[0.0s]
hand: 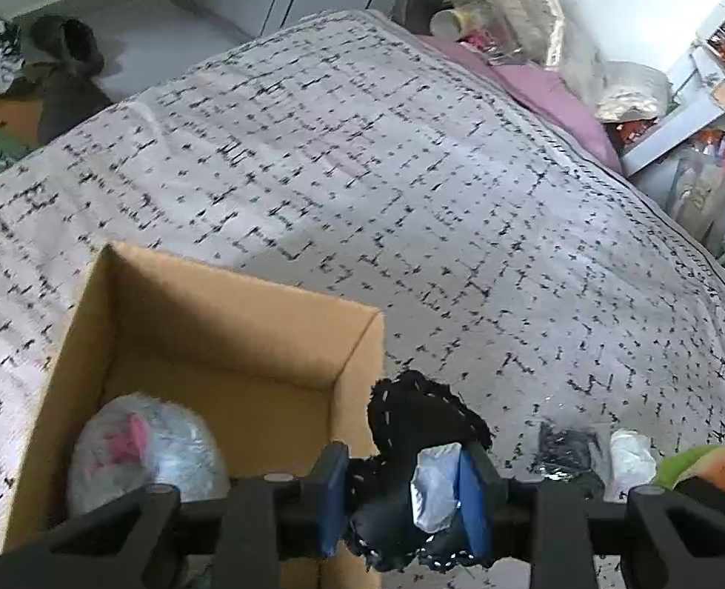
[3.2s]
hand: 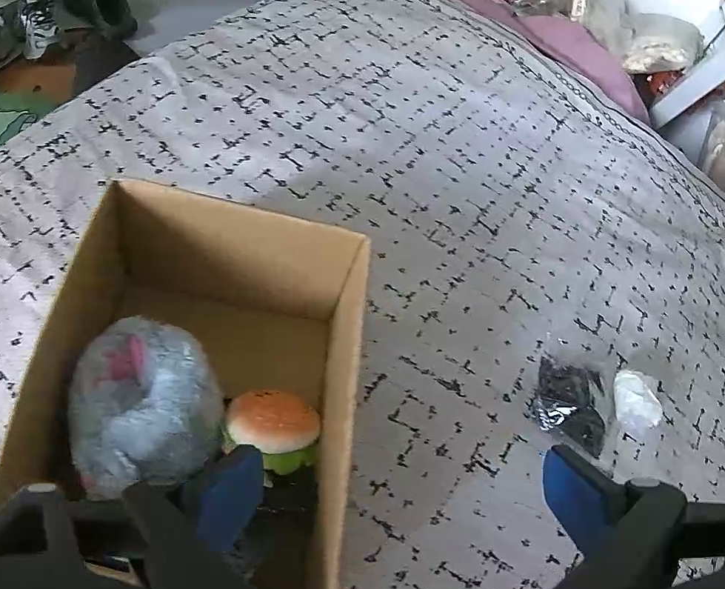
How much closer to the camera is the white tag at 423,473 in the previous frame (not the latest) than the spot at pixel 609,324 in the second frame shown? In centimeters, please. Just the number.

30.6

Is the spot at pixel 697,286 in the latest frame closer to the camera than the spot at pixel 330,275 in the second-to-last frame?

no

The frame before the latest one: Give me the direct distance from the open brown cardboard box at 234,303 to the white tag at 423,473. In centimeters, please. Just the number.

17.7

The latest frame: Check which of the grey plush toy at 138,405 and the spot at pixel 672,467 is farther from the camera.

spot at pixel 672,467

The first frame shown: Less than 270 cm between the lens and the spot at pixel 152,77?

yes

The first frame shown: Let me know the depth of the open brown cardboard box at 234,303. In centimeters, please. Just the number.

28.3

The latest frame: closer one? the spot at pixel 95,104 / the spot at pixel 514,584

spot at pixel 514,584

